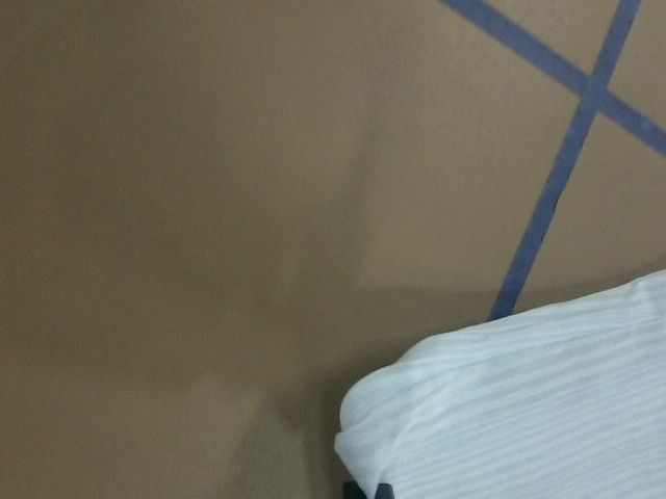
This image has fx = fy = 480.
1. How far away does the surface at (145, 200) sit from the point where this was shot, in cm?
About 16.2 cm.
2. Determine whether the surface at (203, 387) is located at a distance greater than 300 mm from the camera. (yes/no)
no
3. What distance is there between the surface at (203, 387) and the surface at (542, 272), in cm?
About 14.3 cm.
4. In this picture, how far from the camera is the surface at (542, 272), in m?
Around 0.204 m.
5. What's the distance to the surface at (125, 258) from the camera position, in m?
Looks like 0.161 m.
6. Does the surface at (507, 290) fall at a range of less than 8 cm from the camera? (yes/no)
no
